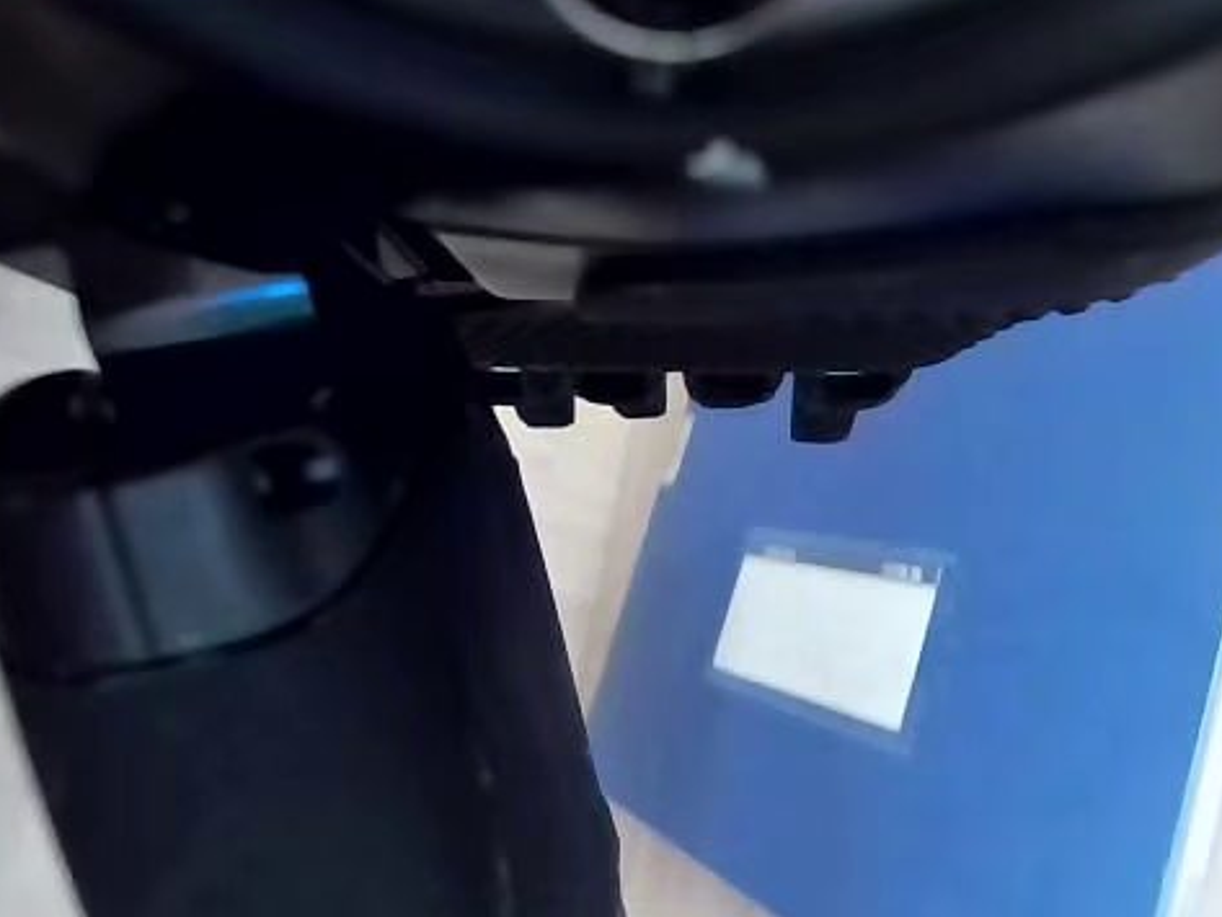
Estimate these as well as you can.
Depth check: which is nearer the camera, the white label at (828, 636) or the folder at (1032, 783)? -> folder
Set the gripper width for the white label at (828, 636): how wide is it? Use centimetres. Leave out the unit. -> 4.2
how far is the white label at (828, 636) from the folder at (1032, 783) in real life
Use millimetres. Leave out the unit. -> 71
